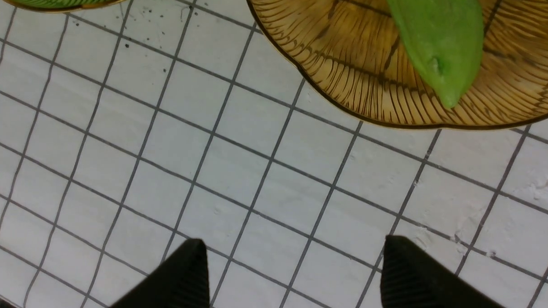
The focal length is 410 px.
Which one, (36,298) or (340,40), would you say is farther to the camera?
(36,298)

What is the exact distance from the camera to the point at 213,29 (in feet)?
1.010

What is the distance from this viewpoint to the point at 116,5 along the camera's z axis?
324 millimetres

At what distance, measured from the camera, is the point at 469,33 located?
9.06 inches

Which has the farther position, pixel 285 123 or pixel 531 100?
pixel 285 123

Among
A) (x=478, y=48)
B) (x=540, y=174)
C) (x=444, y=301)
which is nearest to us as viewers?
(x=444, y=301)

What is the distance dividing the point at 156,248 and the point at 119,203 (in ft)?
0.151

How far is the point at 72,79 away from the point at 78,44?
0.029 meters

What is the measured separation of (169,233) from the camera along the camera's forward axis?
31.6 cm

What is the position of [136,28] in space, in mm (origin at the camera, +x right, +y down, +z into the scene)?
(-106, -96, 321)

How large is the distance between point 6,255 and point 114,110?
158 mm

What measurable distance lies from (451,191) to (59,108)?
0.304 meters

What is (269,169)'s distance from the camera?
0.299 metres

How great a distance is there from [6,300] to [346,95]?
33.3cm

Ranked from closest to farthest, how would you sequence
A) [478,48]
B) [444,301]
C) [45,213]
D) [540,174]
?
[444,301], [478,48], [540,174], [45,213]

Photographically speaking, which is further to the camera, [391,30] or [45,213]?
[45,213]

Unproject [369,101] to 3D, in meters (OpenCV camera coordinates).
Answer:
(0.061, -0.034, 0.263)

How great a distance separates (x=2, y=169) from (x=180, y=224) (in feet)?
0.539

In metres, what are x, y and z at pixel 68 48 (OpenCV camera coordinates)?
(-0.164, -0.084, 0.334)

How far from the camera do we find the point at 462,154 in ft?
0.892

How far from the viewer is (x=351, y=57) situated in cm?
28.1

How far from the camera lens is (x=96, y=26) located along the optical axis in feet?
1.077

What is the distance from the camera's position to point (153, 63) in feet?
1.044
